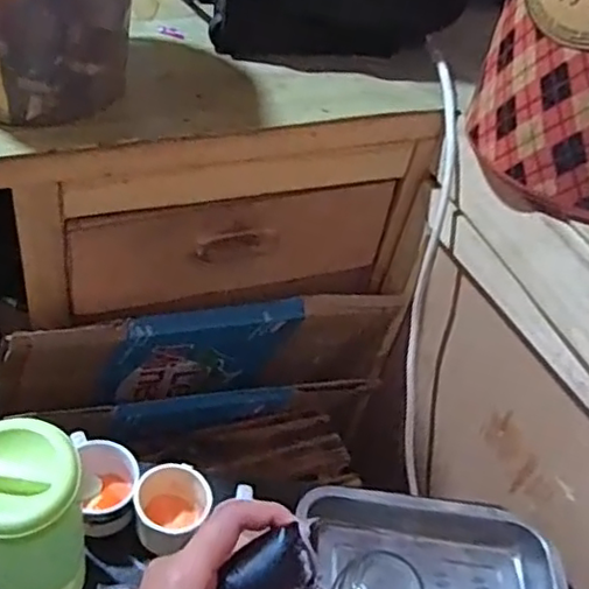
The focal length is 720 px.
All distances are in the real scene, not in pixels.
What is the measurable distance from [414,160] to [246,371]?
0.36 m

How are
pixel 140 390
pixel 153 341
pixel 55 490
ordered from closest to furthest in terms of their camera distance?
pixel 55 490, pixel 153 341, pixel 140 390

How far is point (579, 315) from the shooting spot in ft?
2.41

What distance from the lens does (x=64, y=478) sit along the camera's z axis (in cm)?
55.2

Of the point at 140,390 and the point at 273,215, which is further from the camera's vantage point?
the point at 140,390

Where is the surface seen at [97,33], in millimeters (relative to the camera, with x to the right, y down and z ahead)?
(-213, -280, 752)

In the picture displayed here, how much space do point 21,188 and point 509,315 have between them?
1.806 feet

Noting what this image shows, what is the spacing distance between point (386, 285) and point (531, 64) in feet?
1.38

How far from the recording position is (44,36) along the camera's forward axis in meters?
0.72

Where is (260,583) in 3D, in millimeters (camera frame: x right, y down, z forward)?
(-17, 140, 343)

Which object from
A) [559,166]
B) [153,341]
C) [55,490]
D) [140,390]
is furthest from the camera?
[140,390]

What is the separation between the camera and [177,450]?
0.98 metres

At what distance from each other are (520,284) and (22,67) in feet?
1.86

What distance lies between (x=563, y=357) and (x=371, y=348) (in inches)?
13.58

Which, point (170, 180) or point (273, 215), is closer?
point (170, 180)

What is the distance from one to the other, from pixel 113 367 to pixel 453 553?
18.17 inches

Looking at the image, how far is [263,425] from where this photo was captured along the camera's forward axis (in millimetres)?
1032

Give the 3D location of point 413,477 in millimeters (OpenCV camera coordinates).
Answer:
(153, 250, 1016)

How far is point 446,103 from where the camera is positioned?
2.880 feet

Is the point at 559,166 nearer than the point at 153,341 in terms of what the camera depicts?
Yes

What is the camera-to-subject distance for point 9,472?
0.56 metres

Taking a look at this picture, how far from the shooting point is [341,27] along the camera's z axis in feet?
2.98

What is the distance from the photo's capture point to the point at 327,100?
2.803 feet
